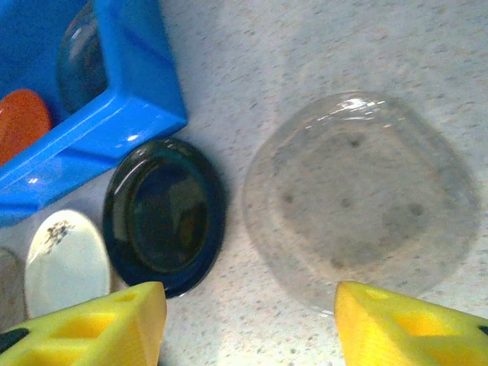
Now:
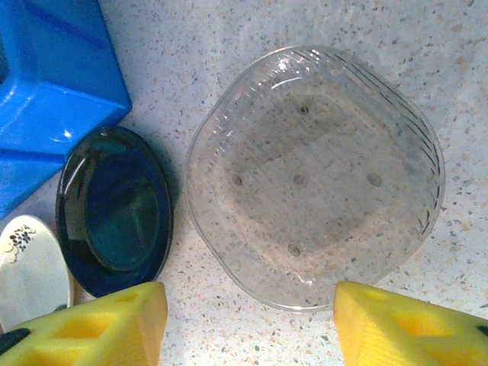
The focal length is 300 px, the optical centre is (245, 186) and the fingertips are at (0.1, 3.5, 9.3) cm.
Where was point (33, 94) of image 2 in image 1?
[124, 106]
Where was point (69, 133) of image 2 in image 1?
[130, 140]
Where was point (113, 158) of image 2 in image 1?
[168, 165]
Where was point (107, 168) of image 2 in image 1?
[160, 173]
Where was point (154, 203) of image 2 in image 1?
[204, 210]
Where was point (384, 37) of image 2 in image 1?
[431, 91]
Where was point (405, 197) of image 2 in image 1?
[442, 227]
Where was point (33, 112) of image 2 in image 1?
[112, 120]
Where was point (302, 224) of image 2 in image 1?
[346, 242]
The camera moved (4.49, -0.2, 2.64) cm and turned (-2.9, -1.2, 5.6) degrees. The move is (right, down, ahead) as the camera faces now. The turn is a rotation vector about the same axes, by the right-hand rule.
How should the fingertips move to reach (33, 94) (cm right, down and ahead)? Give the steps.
In image 1: (124, 106)
Lens distortion: small
Without the rotation = (124, 106) rotated by (2.9, 1.2, -5.6) degrees = (122, 102)
Shift in x = 122 - 33 = 89 px
Pixels from centre = 122 - 245 = -123 px
Depth = (focal length * move right - pixels from centre * move ahead) / shift = (300 * 4.49 - (-123) * 2.64) / 89 = (1347 - (-324.72)) / 89 = 1671.72 / 89 = 18.8 cm
Right of the camera ~ -13.4 cm
Down from the camera ~ -5.9 cm
Offset = (right, down, depth) - fingertips = (-13.4, -5.9, 18.8) - (0.1, 3.5, 9.3) = (-13.5, -9.4, 9.5) cm
Between the fingers? no
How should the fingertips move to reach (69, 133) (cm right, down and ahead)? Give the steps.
In image 1: (130, 140)
Lens distortion: small
Without the rotation = (130, 140) rotated by (2.9, 1.2, -5.6) degrees = (132, 136)
Shift in x = 132 - 69 = 63 px
Pixels from centre = 132 - 245 = -113 px
Depth = (focal length * move right - pixels from centre * move ahead) / shift = (300 * 4.49 - (-113) * 2.64) / 63 = (1347 - (-298.32)) / 63 = 1645.32 / 63 = 26.1 cm
Right of the camera = (x - centre x) * depth / focal length = (69 - 245) * 26.1 / 300 = -15.3 cm
Down from the camera = (y - centre y) * depth / focal length = (133 - 186) * 26.1 / 300 = -4.6 cm
Offset = (right, down, depth) - fingertips = (-15.3, -4.6, 26.1) - (0.1, 3.5, 9.3) = (-15.4, -8.1, 16.8) cm
Between the fingers? no
